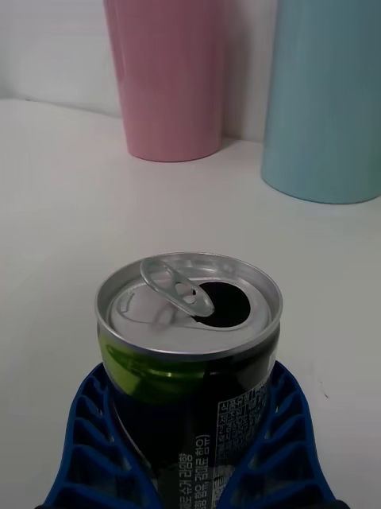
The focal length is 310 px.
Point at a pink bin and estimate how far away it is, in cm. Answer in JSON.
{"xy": [170, 69], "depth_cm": 37.2}
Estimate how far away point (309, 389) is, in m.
0.18
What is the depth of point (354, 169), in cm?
31.6
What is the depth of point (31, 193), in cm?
38.2
